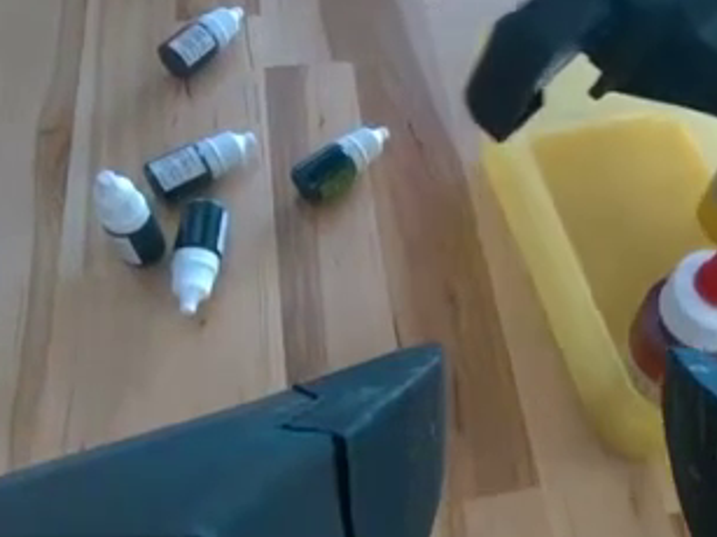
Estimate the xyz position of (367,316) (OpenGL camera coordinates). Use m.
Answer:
(0.005, -0.019, -0.316)

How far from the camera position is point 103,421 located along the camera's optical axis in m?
0.299

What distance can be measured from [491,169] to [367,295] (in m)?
0.087

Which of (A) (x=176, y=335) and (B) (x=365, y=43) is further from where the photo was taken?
(B) (x=365, y=43)

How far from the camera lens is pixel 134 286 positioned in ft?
1.079

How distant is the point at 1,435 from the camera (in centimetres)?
29.9

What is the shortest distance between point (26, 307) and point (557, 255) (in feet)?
0.700

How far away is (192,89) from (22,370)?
15.3 cm

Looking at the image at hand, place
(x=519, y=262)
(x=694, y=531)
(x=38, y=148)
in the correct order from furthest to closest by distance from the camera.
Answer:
(x=38, y=148), (x=519, y=262), (x=694, y=531)

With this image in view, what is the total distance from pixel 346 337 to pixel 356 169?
0.259 feet

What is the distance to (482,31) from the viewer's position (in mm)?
403

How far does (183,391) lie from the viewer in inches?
11.95

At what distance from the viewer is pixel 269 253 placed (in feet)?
1.095

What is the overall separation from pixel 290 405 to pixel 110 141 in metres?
0.319

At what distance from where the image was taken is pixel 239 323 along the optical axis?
31.7 centimetres

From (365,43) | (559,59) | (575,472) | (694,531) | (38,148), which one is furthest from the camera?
(365,43)

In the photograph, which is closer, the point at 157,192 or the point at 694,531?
the point at 694,531

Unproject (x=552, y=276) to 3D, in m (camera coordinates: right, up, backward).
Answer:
(0.081, -0.003, -0.308)

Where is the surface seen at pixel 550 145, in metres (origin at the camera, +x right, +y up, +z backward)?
(0.093, 0.059, -0.354)

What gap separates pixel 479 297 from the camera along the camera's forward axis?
317 mm

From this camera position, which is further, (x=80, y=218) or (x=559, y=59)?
(x=80, y=218)

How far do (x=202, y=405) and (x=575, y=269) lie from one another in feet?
0.498

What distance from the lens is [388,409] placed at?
80 millimetres
